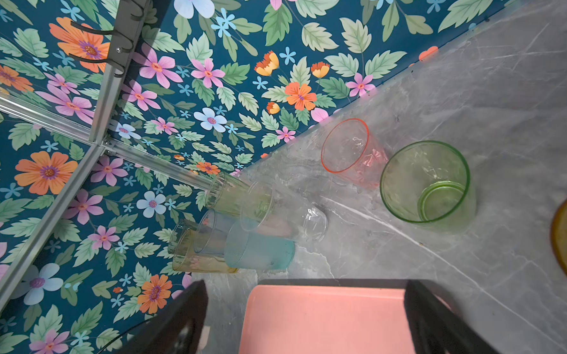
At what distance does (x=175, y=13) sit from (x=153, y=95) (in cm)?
23.7

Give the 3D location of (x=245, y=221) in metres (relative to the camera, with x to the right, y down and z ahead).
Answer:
(-0.057, 0.065, 0.348)

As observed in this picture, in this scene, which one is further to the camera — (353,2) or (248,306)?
(248,306)

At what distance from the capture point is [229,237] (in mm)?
414

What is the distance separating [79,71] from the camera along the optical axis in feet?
1.72

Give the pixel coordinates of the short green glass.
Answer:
(426, 183)

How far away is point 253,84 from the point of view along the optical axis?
499mm

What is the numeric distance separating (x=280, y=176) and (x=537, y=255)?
46.8 centimetres

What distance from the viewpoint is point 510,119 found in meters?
0.23

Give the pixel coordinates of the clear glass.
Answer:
[311, 224]

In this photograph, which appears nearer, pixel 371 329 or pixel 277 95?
pixel 371 329

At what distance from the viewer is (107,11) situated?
396 millimetres

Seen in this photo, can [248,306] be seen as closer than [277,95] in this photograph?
Yes

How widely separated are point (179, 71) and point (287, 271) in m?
0.47

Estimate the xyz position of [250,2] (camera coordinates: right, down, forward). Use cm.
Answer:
(-5.5, -27.7, 36.0)

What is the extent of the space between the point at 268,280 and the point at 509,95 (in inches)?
18.98

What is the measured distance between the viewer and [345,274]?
33.0 cm

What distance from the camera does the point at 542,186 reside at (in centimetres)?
19.2

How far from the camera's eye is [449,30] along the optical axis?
0.34 m
